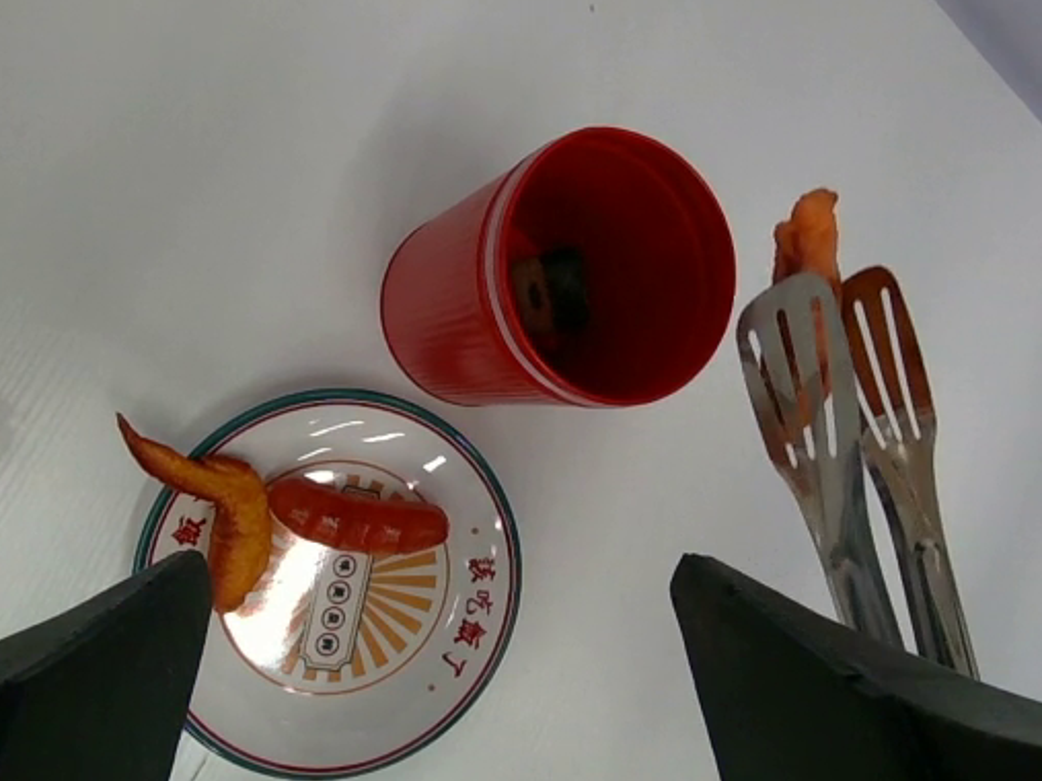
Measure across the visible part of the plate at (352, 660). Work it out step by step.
True span ≈ 19.8 cm
Opposite edges: (351, 774), (357, 392)
Span in pixels = sqrt((357 - 351)^2 + (774 - 392)^2) = 382 px
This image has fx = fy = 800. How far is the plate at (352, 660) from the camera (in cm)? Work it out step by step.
Distance from the camera = focal length * true span / span in pixels = 800 * 19.8 / 382 = 41.5 cm
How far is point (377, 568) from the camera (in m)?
0.429
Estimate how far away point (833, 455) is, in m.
0.229
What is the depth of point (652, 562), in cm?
49.8
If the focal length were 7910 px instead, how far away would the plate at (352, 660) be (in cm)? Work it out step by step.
Distance from the camera = focal length * true span / span in pixels = 7910 * 19.8 / 382 = 410.0 cm
